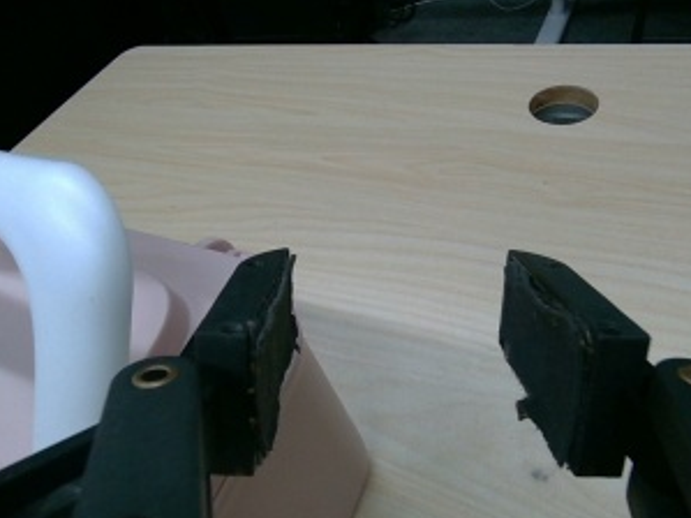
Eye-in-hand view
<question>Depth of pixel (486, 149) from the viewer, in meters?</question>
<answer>0.366 m or so.</answer>
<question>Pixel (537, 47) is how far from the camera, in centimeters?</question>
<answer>Its depth is about 42.8 cm.</answer>
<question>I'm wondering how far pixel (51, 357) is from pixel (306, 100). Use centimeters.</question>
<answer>Straight line: 40.7 cm.</answer>
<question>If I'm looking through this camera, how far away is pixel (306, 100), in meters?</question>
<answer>Close to 0.469 m.</answer>
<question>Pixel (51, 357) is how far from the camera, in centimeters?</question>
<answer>The depth is 9.9 cm.</answer>
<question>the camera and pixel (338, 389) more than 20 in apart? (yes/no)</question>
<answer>no</answer>
